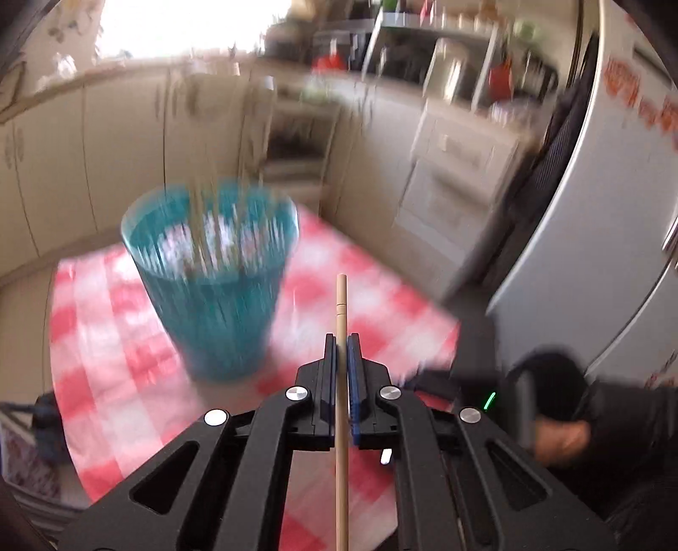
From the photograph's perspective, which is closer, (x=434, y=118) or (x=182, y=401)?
(x=182, y=401)

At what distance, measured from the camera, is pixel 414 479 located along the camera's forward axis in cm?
4.1

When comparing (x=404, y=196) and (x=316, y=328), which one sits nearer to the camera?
(x=316, y=328)

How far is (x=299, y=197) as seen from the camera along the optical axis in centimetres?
102.4

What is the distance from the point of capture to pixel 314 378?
9.0 cm

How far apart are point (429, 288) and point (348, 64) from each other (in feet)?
4.082

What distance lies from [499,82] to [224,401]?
3.963 feet

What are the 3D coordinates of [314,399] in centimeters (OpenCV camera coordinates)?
(-0.8, 4.1, 7.9)

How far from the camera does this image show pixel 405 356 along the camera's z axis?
30.5 centimetres

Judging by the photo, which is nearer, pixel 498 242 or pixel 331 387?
pixel 331 387

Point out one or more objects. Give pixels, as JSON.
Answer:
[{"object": "teal basket", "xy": [214, 276]}]

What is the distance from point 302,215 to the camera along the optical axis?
51.8cm

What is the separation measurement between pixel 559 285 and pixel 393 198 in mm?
715

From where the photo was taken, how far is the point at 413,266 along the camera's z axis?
105.1cm

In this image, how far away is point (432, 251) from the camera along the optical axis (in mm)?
960

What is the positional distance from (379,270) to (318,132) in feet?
3.452

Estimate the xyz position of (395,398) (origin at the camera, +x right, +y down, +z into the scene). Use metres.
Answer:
(0.018, 0.038, 0.073)

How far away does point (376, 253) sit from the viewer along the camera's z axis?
1192 mm
